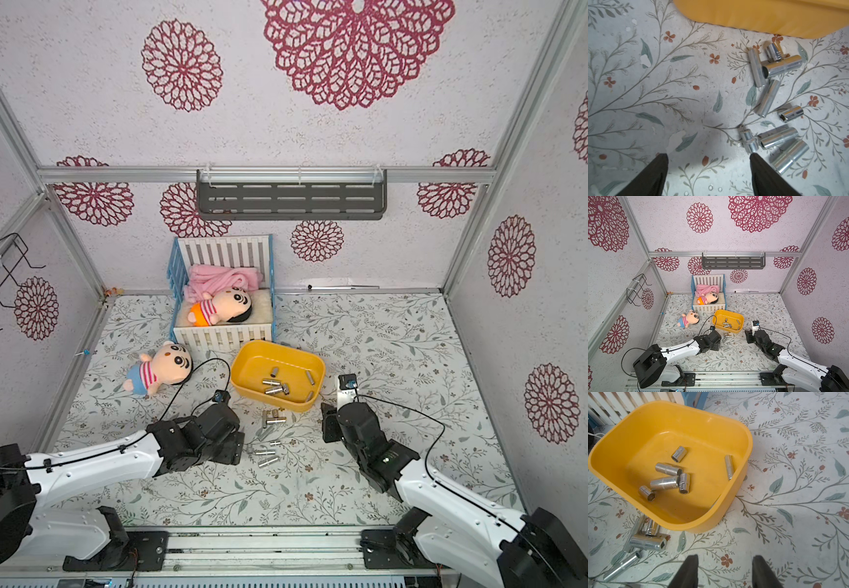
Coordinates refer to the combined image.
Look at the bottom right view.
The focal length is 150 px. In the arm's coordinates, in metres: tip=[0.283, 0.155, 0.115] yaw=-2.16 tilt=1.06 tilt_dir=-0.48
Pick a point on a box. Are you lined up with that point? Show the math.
Box: at (673, 424)
Where the gripper would land if lowered straight down: (740, 575)
Error right in the image ~ -0.120 m
Error up in the image ~ 0.247 m
Image right, in the arm's axes = (cos(yaw), sin(yaw)) = (cos(-2.16), sin(-2.16)) = (-0.556, -0.831)
Image up, in the arm's axes = (-sin(yaw), cos(yaw)) = (0.831, -0.556)
Move = error right * image right + error up * image up = -0.120 * (-0.556, -0.831) + 0.247 * (0.831, -0.556) = (0.272, -0.038) m
New position = tip + move = (0.283, 0.155) + (0.272, -0.038) = (0.555, 0.117) m
Length of the move = sqrt(0.272**2 + (-0.038)**2) = 0.275 m
Lined up (within 0.02 m)? 0.275 >= 0.02, so no
